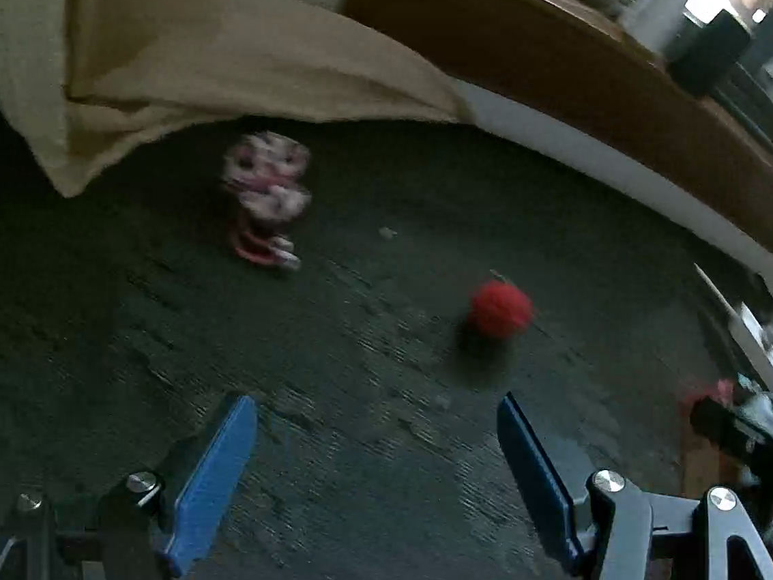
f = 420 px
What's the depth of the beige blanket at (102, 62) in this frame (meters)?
Roughly 0.235 meters from the viewpoint.
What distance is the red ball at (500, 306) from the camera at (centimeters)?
It's about 26.5 centimeters away.
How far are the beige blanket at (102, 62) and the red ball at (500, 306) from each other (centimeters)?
It comes to 34.2 centimeters.
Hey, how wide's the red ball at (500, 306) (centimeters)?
The red ball at (500, 306): about 4.2 centimeters.
